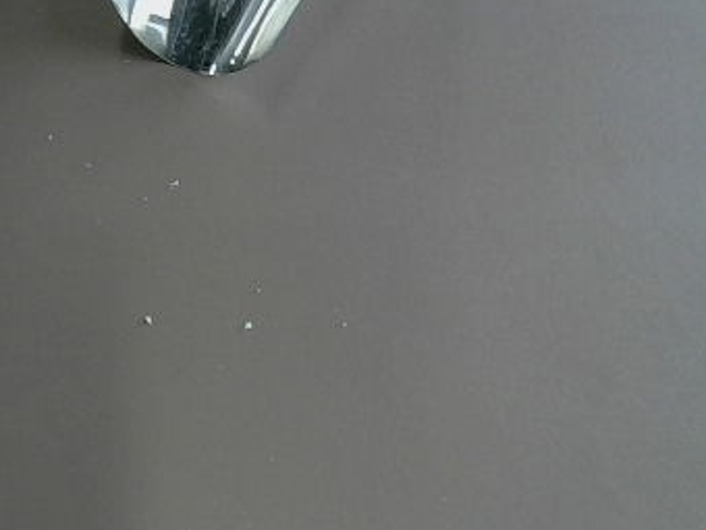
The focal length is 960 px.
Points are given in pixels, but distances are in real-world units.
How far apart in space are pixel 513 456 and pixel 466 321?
0.185 ft

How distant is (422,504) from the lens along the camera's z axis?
382 mm

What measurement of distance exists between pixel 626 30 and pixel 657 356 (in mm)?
134

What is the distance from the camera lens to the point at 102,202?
0.380 meters

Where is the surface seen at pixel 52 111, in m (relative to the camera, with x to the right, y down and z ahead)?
(-0.120, -0.062, 0.380)

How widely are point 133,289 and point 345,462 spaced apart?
10.8 centimetres

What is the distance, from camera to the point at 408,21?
39.1 centimetres

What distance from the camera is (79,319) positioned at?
37.7 centimetres

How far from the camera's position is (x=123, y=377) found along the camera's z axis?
0.377m

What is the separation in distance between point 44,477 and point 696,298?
26.8cm

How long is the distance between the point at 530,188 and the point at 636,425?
0.104 metres

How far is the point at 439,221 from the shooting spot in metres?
0.388

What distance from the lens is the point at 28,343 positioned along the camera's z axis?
37.5 centimetres

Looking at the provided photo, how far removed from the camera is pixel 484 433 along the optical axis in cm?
38.5

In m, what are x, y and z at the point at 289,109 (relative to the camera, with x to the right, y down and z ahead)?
(-0.026, -0.063, 0.386)

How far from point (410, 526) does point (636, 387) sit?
4.18 inches

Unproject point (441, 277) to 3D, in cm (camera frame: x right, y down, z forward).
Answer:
(3.5, 0.5, 38.7)

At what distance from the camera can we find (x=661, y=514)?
1.274 ft
